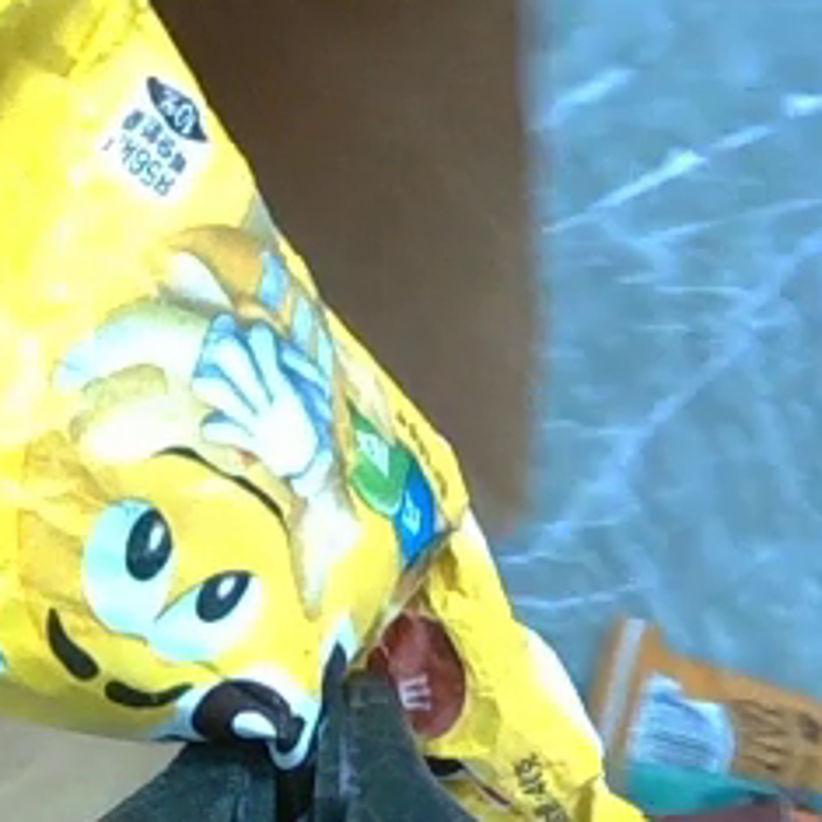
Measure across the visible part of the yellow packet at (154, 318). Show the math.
Actual size ≈ 5.7 cm
Endpoints: (97, 731), (189, 73)
Size in pixels = √((189 - 97)² + (731 - 73)²) = 664 px
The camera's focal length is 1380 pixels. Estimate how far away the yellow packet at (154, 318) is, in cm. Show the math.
Distance from the camera = focal length × actual size / size in pixels = 1380 × 5.7 / 664 = 11.8 cm
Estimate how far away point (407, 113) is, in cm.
46.4
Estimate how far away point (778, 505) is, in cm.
50.3
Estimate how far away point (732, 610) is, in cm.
48.4
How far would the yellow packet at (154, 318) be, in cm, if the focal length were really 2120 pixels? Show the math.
Distance from the camera = focal length × actual size / size in pixels = 2120 × 5.7 / 664 = 18.2 cm
